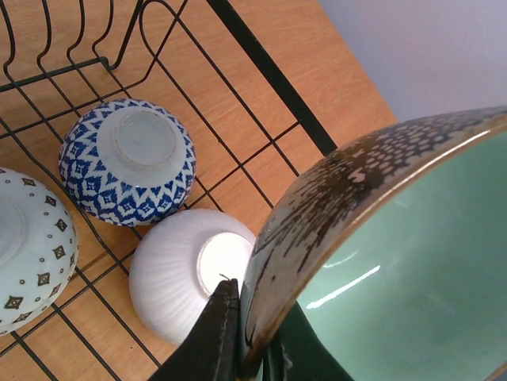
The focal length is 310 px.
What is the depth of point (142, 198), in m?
0.243
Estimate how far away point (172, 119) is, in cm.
27.0
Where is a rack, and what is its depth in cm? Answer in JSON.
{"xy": [106, 63], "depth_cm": 32.2}
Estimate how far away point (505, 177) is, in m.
0.098
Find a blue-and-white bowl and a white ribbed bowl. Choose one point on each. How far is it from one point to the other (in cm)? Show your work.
Blue-and-white bowl: pixel (127, 156), depth ≈ 22.9 cm
White ribbed bowl: pixel (175, 277), depth ≈ 22.3 cm
Gap in the image plane ≈ 9.5 cm
Depth gap = 22.9 - 22.3 = 0.6 cm
Straight-line distance = √(gap in the image plane² + depth gap²) = √(9.5² + 0.6²) = 9.5 cm
